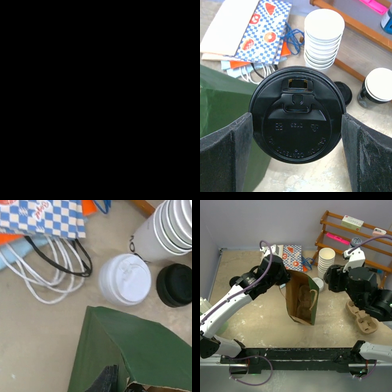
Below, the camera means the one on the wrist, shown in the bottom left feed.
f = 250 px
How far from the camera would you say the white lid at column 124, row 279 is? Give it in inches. The camera sees the white lid at column 124, row 279 at a depth of 17.0 inches.
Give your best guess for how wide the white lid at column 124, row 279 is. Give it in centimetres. The white lid at column 124, row 279 is approximately 9.4 centimetres in width.
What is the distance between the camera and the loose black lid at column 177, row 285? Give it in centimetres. The z-distance from the camera to the loose black lid at column 177, row 285 is 50.1 centimetres.
